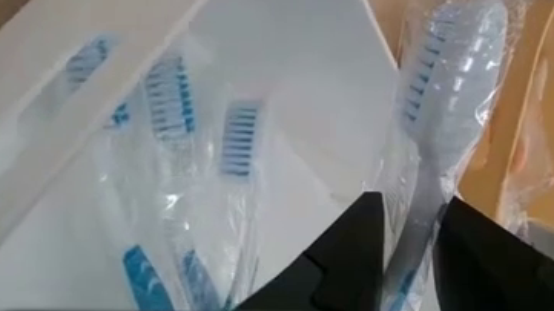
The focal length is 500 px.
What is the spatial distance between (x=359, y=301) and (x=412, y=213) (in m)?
0.039

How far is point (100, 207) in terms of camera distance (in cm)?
16.4

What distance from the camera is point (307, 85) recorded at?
0.550 ft

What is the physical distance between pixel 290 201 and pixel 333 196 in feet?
0.080

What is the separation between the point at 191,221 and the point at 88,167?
1.51 inches

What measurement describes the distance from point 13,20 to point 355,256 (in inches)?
4.55

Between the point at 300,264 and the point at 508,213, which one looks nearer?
the point at 300,264

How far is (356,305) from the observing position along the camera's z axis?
0.061 m

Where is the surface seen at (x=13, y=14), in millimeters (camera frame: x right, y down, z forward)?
(-69, -38, 144)

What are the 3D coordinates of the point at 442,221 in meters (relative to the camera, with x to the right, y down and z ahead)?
(0.031, 0.012, 0.091)

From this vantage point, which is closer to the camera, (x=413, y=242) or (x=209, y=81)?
(x=413, y=242)

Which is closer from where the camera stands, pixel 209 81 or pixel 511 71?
pixel 209 81

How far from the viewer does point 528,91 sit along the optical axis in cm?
22.8

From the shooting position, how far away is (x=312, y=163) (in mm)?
220

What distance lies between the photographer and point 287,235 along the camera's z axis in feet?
0.773

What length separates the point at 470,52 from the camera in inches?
3.63

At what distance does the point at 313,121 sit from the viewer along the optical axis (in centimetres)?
18.7

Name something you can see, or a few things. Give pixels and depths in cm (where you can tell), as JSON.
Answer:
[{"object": "handle", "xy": [412, 210], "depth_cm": 9.8}, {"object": "tray", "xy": [252, 34]}]
